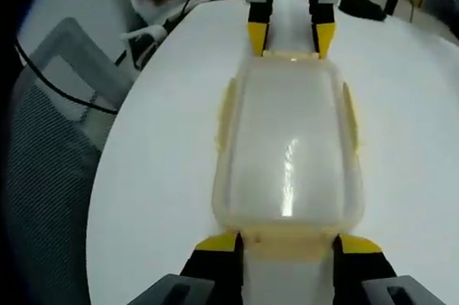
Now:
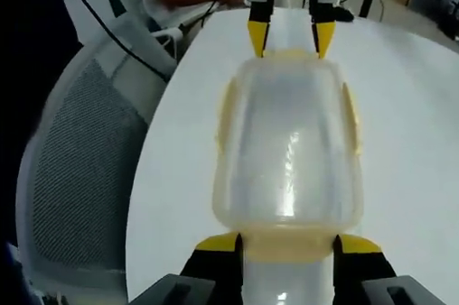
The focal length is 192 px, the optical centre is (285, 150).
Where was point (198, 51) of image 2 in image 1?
[159, 63]
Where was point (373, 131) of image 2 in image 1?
[425, 228]
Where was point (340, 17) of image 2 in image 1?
[364, 12]
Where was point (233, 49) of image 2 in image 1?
[206, 58]
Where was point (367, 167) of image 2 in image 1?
hidden
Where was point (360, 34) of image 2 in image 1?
[397, 40]
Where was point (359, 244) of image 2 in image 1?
on the gripper
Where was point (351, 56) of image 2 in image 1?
[392, 76]
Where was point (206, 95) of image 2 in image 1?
[152, 149]
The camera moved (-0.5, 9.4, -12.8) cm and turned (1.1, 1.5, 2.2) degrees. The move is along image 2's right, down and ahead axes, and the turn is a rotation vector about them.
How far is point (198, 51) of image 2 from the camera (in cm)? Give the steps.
In image 1: (159, 63)
Lens distortion: too large to triangulate
Estimated depth ≈ 33.3 cm
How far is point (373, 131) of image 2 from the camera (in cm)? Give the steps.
In image 1: (425, 228)
Lens distortion: too large to triangulate
Estimated depth ≈ 25.5 cm
